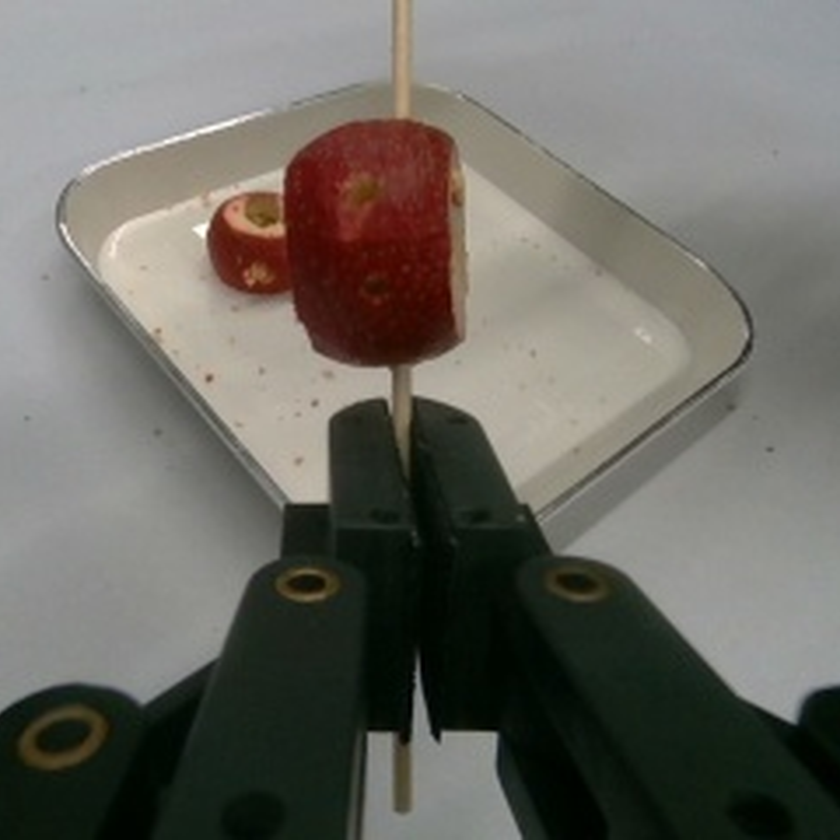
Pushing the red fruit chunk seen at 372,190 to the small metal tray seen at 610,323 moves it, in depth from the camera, farther
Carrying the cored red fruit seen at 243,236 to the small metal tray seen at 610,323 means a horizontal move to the right in the frame.
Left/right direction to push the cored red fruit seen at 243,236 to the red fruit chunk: right.
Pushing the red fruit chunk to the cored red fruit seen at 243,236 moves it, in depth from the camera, farther
